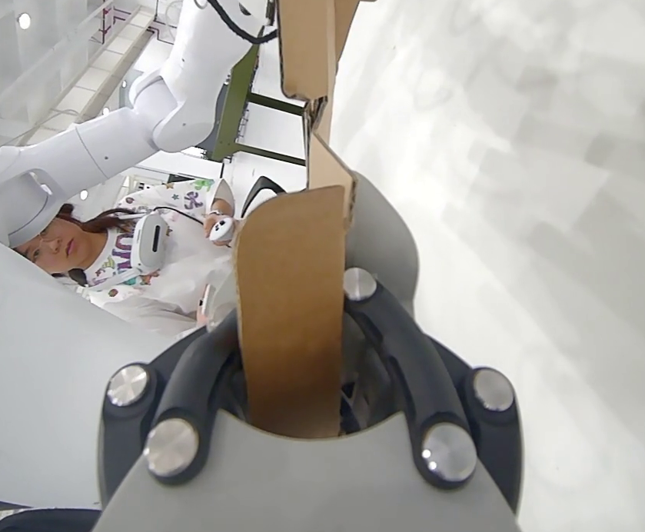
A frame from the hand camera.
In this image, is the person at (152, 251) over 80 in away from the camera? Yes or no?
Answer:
no
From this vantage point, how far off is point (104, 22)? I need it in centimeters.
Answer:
about 535.6 cm
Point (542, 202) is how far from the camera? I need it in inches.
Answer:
about 8.6 in
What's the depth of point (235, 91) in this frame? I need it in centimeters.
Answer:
about 94.6 cm
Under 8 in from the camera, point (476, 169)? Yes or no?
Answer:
no
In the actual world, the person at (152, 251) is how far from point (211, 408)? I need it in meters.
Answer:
about 0.973 m
